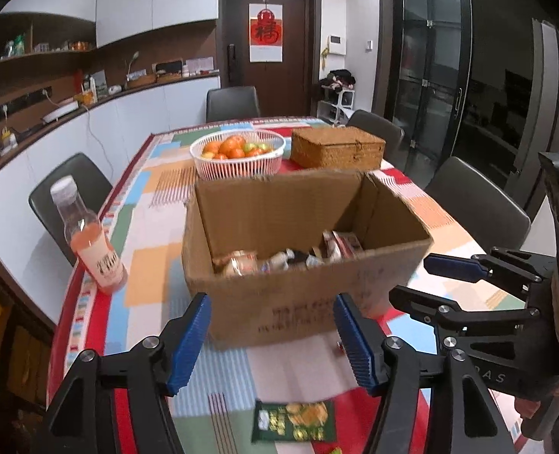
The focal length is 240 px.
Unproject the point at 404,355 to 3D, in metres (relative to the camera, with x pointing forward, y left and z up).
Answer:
(0.066, -0.045, -0.044)

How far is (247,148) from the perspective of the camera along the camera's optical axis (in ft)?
1.968

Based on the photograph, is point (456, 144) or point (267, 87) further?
point (267, 87)

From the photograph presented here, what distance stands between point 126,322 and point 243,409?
208mm

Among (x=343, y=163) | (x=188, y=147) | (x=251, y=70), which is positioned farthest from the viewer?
(x=251, y=70)

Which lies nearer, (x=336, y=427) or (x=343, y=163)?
(x=336, y=427)

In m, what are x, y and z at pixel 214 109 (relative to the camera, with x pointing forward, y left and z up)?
(1.486, 0.453, 0.842)

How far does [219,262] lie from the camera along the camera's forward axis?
1.085 ft

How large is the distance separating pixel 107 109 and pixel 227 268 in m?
1.797

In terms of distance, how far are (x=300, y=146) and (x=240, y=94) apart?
1220 millimetres

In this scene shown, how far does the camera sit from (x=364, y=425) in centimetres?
18.0

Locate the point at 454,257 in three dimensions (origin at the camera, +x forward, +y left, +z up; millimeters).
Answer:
(151, -142, -23)

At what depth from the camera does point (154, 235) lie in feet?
1.365

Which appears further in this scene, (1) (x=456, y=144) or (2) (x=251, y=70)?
(2) (x=251, y=70)

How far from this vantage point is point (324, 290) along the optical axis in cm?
19.9

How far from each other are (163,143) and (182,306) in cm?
81.2

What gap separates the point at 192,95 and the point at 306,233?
179.1 cm

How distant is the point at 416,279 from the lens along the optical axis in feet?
1.141

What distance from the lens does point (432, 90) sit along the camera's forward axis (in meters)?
1.182

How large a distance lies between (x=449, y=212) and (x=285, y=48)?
226.3cm

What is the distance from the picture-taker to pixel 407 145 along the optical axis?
5.336 feet

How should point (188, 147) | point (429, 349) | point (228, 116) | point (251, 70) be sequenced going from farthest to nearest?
point (251, 70) > point (228, 116) > point (188, 147) > point (429, 349)

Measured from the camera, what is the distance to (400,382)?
2.12 inches
